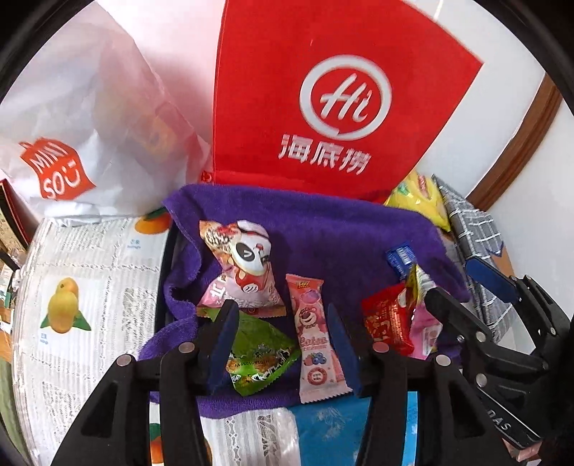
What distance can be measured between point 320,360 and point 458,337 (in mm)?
101

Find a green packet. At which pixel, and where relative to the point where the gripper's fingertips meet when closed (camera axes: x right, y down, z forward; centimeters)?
(262, 355), offset (-1.5, 4.3, 1.8)

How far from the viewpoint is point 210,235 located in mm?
160

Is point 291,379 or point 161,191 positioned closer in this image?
point 291,379

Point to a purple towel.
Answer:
[323, 244]

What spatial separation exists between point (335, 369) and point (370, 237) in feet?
0.595

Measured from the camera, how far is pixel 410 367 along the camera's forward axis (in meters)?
0.066

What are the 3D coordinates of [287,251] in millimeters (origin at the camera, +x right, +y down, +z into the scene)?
(5, 2, 238)

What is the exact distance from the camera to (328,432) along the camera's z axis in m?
0.105

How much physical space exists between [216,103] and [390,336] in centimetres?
25.5

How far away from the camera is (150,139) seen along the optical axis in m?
0.155

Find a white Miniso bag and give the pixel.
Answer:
(72,143)

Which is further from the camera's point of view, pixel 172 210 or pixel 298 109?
pixel 172 210

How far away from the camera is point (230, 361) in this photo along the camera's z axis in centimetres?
14.4

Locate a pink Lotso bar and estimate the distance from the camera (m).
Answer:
(312, 333), 0.166 m

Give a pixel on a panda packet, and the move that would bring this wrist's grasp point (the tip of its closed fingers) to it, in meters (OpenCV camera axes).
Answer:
(248, 258), offset (-0.025, -0.028, 0.025)

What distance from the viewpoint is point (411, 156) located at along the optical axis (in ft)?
0.657

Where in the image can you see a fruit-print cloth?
[83, 305]

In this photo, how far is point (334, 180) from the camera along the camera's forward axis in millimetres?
235

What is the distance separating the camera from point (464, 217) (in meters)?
0.303

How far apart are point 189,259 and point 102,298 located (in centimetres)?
10.8

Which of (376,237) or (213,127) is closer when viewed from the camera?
(213,127)

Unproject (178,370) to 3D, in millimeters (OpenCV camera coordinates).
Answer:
(-35, 41, 61)
